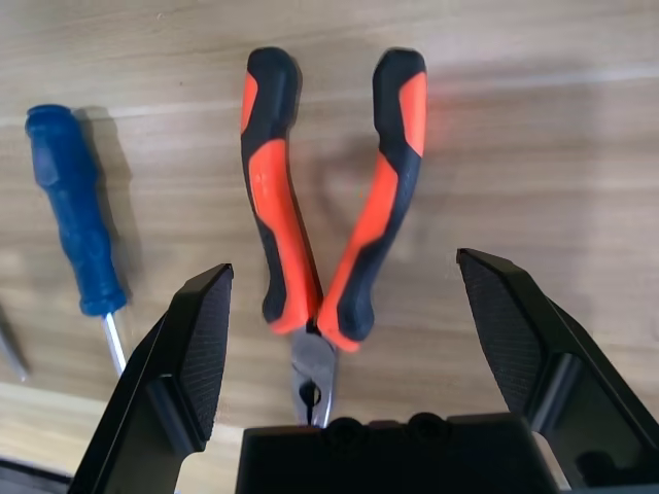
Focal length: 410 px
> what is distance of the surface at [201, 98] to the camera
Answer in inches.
roughly 6.1in
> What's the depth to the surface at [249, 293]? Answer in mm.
roughly 172mm
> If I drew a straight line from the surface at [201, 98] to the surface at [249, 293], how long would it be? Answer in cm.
roughly 8.1cm
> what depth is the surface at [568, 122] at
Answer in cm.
roughly 12.2cm
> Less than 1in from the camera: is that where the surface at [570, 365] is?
no
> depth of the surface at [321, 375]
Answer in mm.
roughly 162mm
